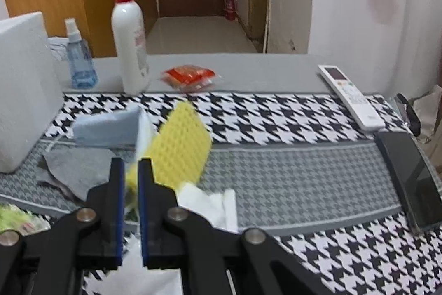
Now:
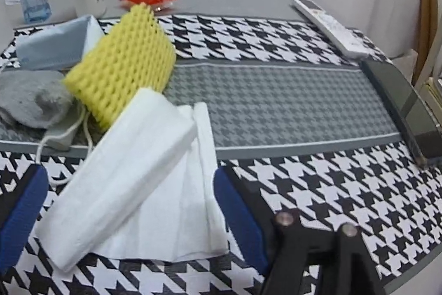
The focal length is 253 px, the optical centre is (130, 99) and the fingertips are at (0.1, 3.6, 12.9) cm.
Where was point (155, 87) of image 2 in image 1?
[195, 177]
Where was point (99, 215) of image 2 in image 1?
[151, 281]
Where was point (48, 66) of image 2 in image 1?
[101, 145]
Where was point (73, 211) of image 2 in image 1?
[130, 277]
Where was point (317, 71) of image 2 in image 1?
[334, 150]
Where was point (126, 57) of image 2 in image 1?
[173, 154]
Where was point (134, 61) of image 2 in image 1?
[179, 157]
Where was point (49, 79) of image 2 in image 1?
[103, 159]
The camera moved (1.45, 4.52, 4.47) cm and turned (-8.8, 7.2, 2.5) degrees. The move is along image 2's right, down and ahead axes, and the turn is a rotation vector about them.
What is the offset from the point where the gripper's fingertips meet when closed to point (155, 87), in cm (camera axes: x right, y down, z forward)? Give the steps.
In image 1: (195, 177)
Lens distortion: too large to triangulate
Depth ≈ 19.6 cm
Right of the camera = (x − centre x) × depth ÷ focal length = (155 − 130) × 19.6 ÷ 253 = 1.9 cm
Down from the camera = (y − centre y) × depth ÷ focal length = (87 − 99) × 19.6 ÷ 253 = -0.9 cm
Offset = (right, down, depth) − fingertips = (1.9, -0.9, 19.6) − (0.1, 3.6, 12.9) = (1.8, -4.5, 6.7) cm
Would the fingertips close on that exact spot? no
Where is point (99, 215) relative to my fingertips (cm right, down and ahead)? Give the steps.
In image 1: (151, 281)
Lens distortion: too large to triangulate
Depth ≈ 11.9 cm
Right of the camera ≈ -1.6 cm
Down from the camera ≈ 5.9 cm
Offset = (right, down, depth) − fingertips = (-1.6, 5.9, 11.9) − (0.1, 3.6, 12.9) = (-1.7, 2.3, -1.0) cm
Would the fingertips close on that exact spot? no
